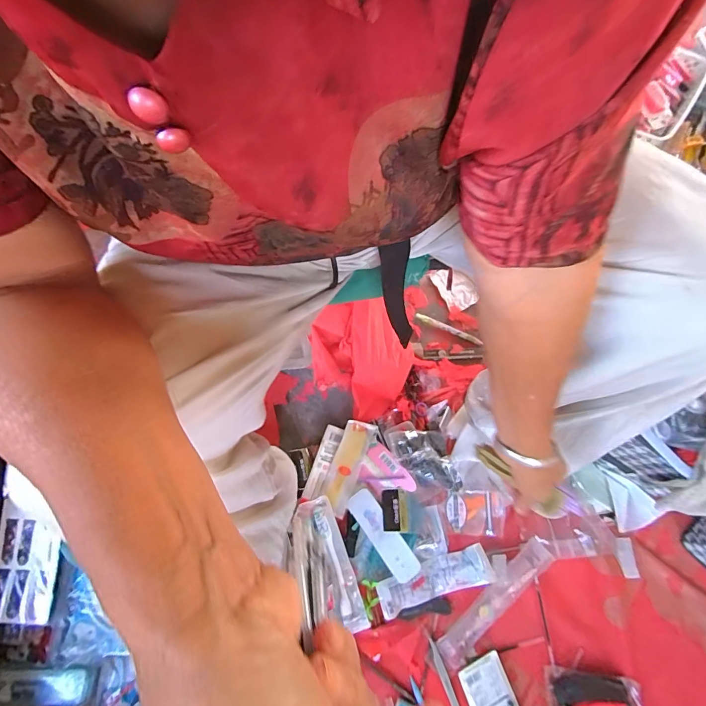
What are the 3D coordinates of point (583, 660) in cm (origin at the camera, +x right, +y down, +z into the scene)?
(33.3, 44.3, 55.0)

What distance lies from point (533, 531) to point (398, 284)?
0.485 m

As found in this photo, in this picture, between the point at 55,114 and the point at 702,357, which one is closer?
the point at 55,114

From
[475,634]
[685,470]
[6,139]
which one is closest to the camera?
[6,139]

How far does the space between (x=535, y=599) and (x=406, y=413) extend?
0.335 metres

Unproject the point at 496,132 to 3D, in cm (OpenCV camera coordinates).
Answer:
(5.7, -8.8, 15.1)

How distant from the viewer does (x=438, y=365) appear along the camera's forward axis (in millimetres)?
691

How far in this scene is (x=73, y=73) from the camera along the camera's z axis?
0.119 metres

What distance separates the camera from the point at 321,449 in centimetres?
64.5

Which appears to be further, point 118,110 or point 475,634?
point 475,634

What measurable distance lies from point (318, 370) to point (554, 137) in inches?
20.36

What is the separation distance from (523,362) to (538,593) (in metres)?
0.481

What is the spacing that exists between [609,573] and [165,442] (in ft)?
2.295

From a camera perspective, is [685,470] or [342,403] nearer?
[685,470]

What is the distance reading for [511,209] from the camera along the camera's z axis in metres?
0.196

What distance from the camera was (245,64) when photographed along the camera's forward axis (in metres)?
0.133

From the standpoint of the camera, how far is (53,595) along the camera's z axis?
0.529 meters

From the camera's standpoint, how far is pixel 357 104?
16.6 cm

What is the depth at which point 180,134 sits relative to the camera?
0.140m

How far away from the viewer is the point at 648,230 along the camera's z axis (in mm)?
266

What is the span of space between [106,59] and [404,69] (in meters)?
0.102

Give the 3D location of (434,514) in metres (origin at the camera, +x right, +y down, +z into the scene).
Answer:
(0.132, 0.262, 0.619)

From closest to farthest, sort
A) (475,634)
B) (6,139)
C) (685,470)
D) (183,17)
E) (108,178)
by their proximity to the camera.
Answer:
1. (183,17)
2. (6,139)
3. (108,178)
4. (685,470)
5. (475,634)
